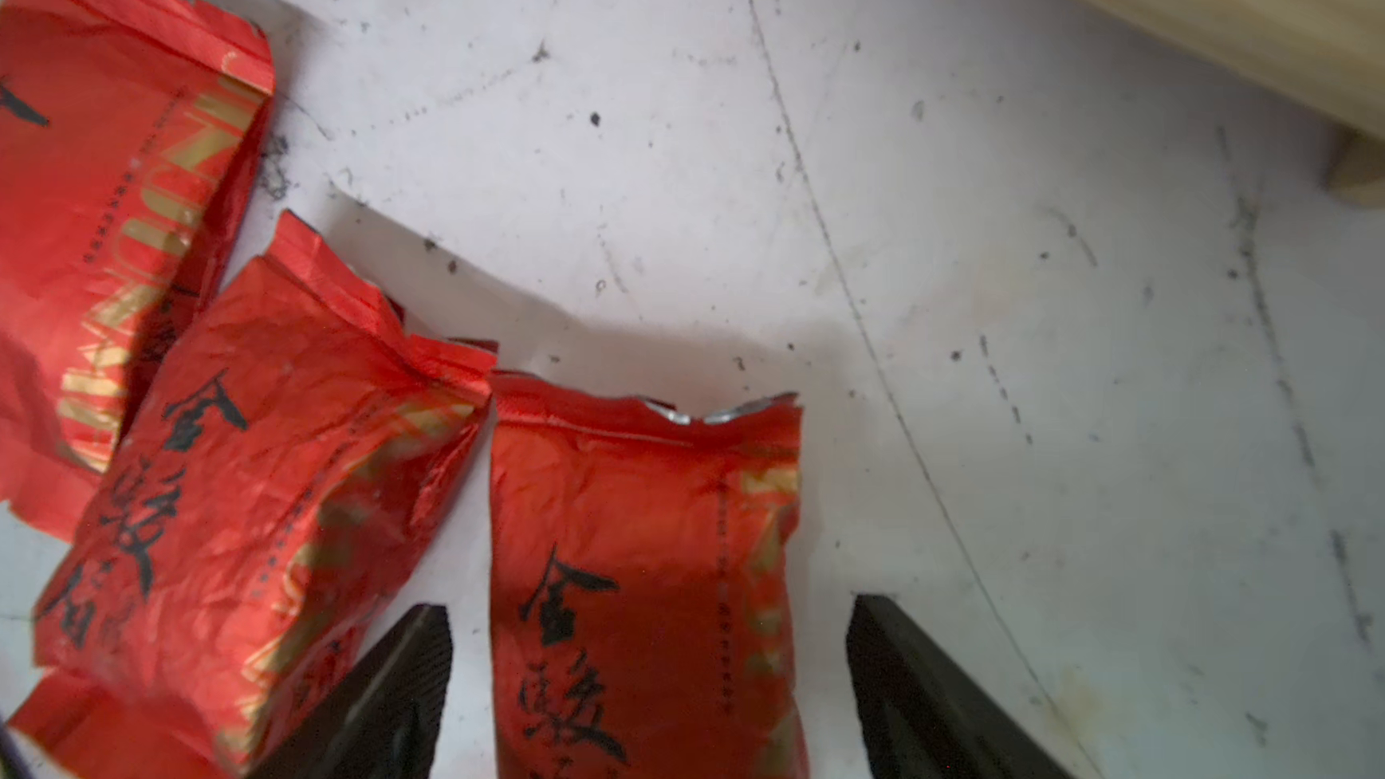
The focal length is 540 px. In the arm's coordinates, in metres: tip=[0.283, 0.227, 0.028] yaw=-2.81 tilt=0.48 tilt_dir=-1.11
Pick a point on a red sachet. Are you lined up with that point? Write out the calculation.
Red sachet: pixel (644, 505)
Spot straight below the gripper: (648, 629)
Gap right in the image ≈ 0.000 m
Gap up in the image ≈ 0.023 m
Image right, in the arm's axes = (cos(yaw), sin(yaw)) = (cos(-2.81), sin(-2.81)) = (-0.946, -0.326)
Image up, in the arm's axes = (-sin(yaw), cos(yaw)) = (0.326, -0.946)
Move = gap right × image right + gap up × image up = 0.000 × (-0.946, -0.326) + 0.023 × (0.326, -0.946) = (0.007, -0.022) m
New position = tip + move = (0.283, 0.227) + (0.007, -0.022) = (0.290, 0.205) m
Distance to move = √(0.007² + (-0.022)²) = 0.023 m
Lined up (within 0.02 m)? 0.023 ≥ 0.02, so no
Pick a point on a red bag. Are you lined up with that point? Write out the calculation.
Red bag: pixel (70, 216)
Spot straight below the gripper: (648, 629)
Gap right in the image ≈ -0.107 m
Gap up in the image ≈ 0.070 m
Image right, in the arm's axes = (cos(yaw), sin(yaw)) = (cos(-2.81), sin(-2.81)) = (-0.946, -0.326)
Image up, in the arm's axes = (-sin(yaw), cos(yaw)) = (0.326, -0.946)
Move = gap right × image right + gap up × image up = -0.107 × (-0.946, -0.326) + 0.070 × (0.326, -0.946) = (0.124, -0.031) m
New position = tip + move = (0.283, 0.227) + (0.124, -0.031) = (0.407, 0.196) m
Distance to move = √(0.124² + (-0.031)²) = 0.128 m
Lined up (within 0.02 m)? 0.128 ≥ 0.02, so no
